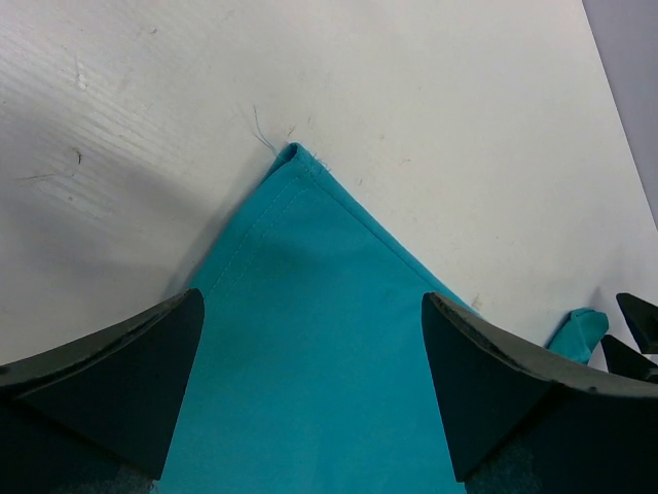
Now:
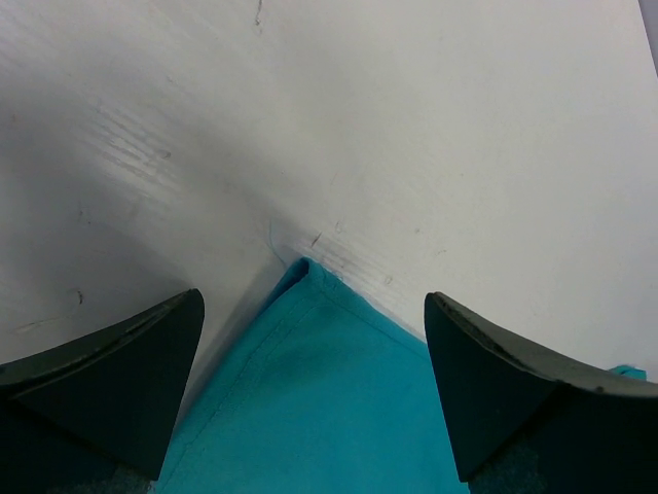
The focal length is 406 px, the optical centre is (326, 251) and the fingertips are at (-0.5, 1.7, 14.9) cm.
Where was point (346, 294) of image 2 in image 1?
[330, 181]
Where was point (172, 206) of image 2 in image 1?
[160, 81]
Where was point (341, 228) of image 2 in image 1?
[313, 124]
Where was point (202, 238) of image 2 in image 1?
[192, 114]
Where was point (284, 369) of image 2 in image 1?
[278, 248]
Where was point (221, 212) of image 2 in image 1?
[208, 92]
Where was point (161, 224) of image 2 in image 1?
[152, 97]
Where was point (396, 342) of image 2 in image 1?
[378, 239]
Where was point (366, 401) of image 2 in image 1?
[354, 296]
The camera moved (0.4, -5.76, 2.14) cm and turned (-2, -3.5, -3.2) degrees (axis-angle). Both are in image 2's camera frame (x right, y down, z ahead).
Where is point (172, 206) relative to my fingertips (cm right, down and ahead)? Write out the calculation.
In image 1: (160, 81)
Lens distortion: small
With the camera's turn undone = (160, 81) rotated by (2, 3.5, 3.2) degrees = (196, 60)
Parallax in y = 60 - 206 = -146 px
Pixels from centre = 60 - 251 = -191 px
Depth = (focal length · move down - pixels from centre · move ahead) / parallax = (406 · (-5.76) - (-191) · 2.14) / (-146) = (-2338.56 - (-408.74)) / (-146) = -1929.82 / (-146) = 13.2 cm
Right of the camera = (x - centre x) · depth / focal length = (172 - 326) · 13.2 / 406 = -5.0 cm
Down from the camera = (y - centre y) · depth / focal length = (206 - 251) · 13.2 / 406 = -1.5 cm
Offset = (right, down, depth) - fingertips = (-5.0, -1.5, 13.2) - (-0.5, 1.7, 14.9) = (-4.5, -3.2, -1.7) cm
If I closed now, would that point be between the fingertips? no
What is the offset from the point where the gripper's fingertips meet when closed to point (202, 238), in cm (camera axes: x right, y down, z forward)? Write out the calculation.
In image 1: (192, 114)
Lens distortion: small
With the camera's turn undone = (192, 114) rotated by (2, 3.5, 3.2) degrees = (226, 94)
Parallax in y = 94 - 238 = -144 px
Pixels from centre = 94 - 251 = -157 px
Depth = (focal length · move down - pixels from centre · move ahead) / parallax = (406 · (-5.76) - (-157) · 2.14) / (-144) = (-2338.56 - (-335.98)) / (-144) = -2002.58 / (-144) = 13.9 cm
Right of the camera = (x - centre x) · depth / focal length = (202 - 326) · 13.9 / 406 = -4.2 cm
Down from the camera = (y - centre y) · depth / focal length = (238 - 251) · 13.9 / 406 = -0.4 cm
Offset = (right, down, depth) - fingertips = (-4.2, -0.4, 13.9) - (-0.5, 1.7, 14.9) = (-3.7, -2.1, -1.0) cm
If I closed now, would that point be between the fingertips? no
